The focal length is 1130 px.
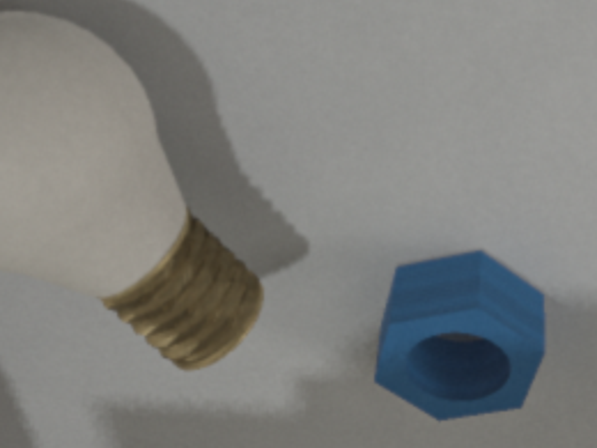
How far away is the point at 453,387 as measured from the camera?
120 mm

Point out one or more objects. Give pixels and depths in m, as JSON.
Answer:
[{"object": "nut", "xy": [458, 364], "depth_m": 0.122}, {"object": "bulb", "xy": [60, 180], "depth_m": 0.090}]

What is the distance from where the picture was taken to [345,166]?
0.110 m

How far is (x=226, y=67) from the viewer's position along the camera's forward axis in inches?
4.09

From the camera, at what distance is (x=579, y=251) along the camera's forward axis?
0.370ft

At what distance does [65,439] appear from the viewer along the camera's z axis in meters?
0.147
